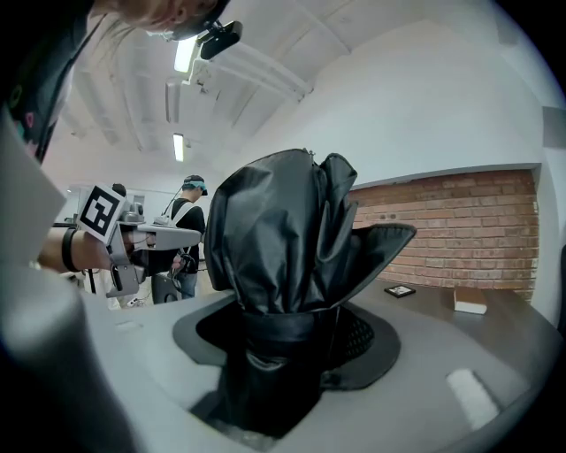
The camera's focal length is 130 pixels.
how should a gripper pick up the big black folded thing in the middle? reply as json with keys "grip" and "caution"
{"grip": "close gently around the narrower part below the folds", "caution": "the loose folds may flop or snag, so lift slowly"}
Estimate how far from the lens the point located at <283, 239> is. Don't use digits.
Eight centimetres.
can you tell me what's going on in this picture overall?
a shiny black object with lots of folds stands in the middle of a table, with a few small items off to the right. people are around in the background, and a square black and white marker shows on a device at the left. there's also a brick section of wall behind the table.
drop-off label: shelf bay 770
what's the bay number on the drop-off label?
bay 770
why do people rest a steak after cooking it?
so it keeps its juices
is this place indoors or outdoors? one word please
indoors
